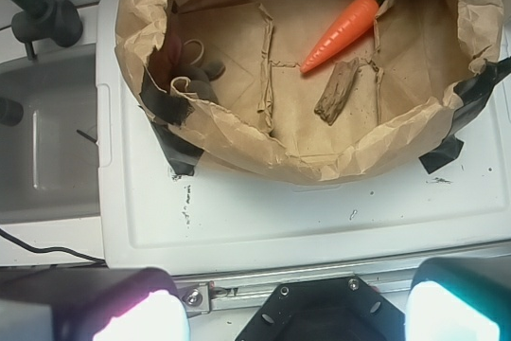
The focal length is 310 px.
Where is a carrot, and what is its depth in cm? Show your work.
Position in the image: (355, 21)
Edge pixels: (300, 69), (376, 1)
Span in the image = sqrt((376 - 300)^2 + (69 - 1)^2) = 102 px
True span ≈ 9.3 cm
Depth = focal length * true span / span in the image = 310 * 9.3 / 102 = 28.3 cm
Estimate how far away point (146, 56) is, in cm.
17.3
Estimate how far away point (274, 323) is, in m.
0.259
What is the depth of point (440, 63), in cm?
29.1
